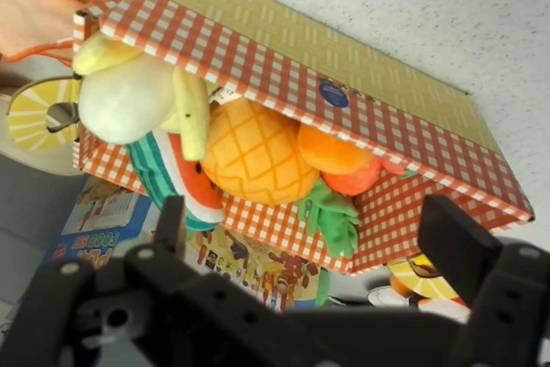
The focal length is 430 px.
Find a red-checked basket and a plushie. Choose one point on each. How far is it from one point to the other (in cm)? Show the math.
Red-checked basket: pixel (463, 172), depth ≈ 23.7 cm
Plushie: pixel (170, 176), depth ≈ 31.9 cm
Difference across the image ≈ 16.8 cm
Depth difference = 31.9 - 23.7 = 8.2 cm
Total distance = sqrt(difference across the image^2 + depth difference^2) = sqrt(16.8^2 + 8.2^2) = 18.7 cm
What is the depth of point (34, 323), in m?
0.090
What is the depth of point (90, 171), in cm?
34.9
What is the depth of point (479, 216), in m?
0.271
